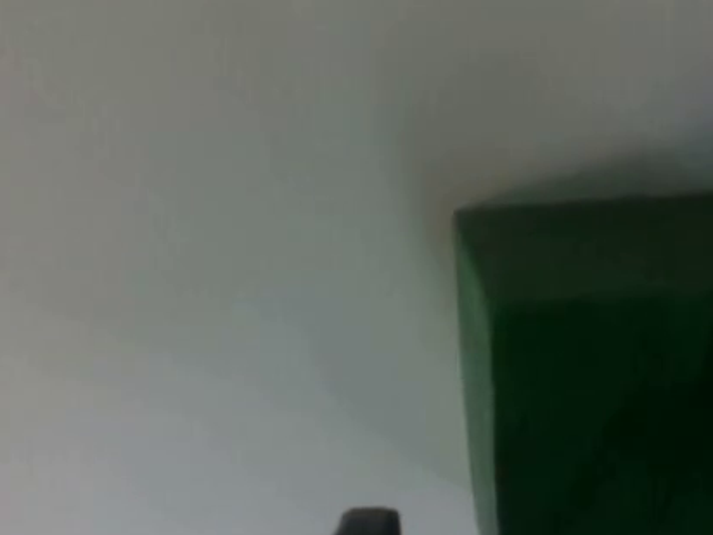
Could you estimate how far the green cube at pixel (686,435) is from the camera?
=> Approximately 11.9 centimeters.
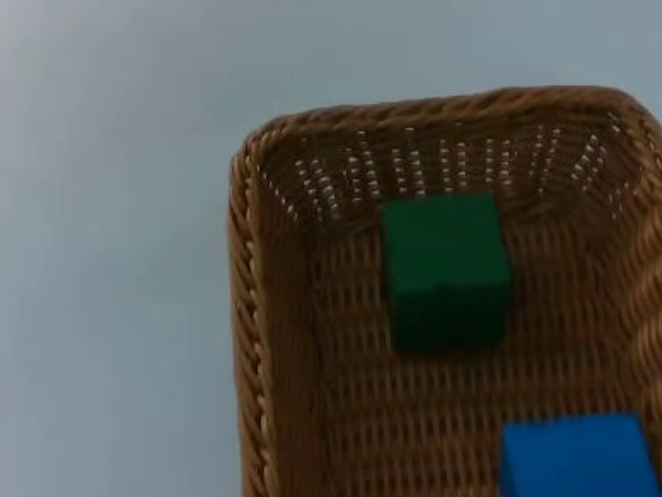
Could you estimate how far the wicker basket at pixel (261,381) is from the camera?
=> Approximately 40.2 centimeters.
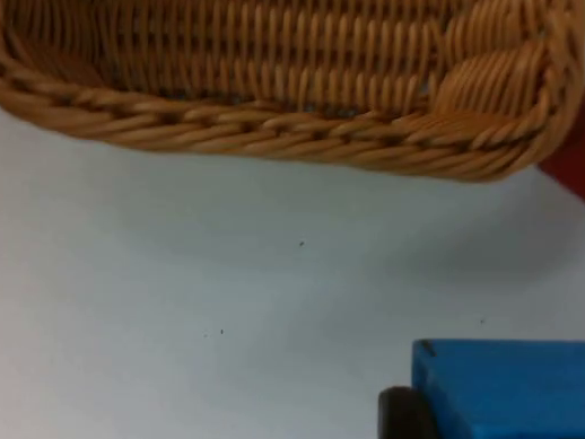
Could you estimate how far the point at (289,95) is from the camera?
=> Approximately 27.0 centimeters.
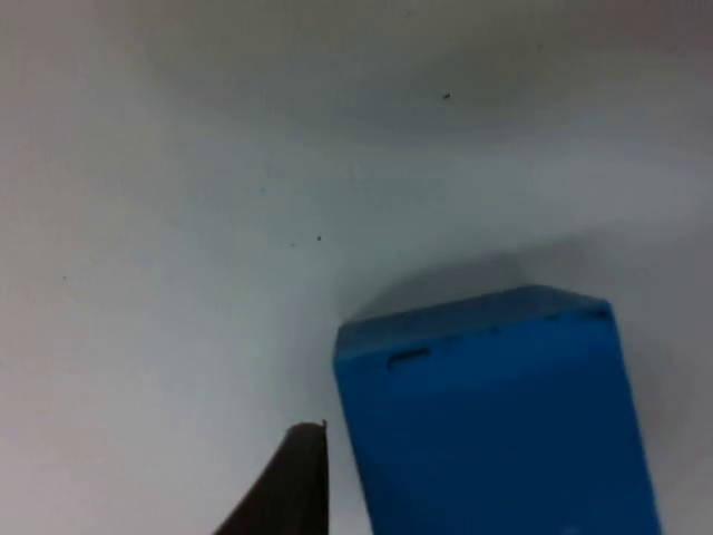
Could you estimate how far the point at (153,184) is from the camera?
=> Approximately 16.4 centimeters.
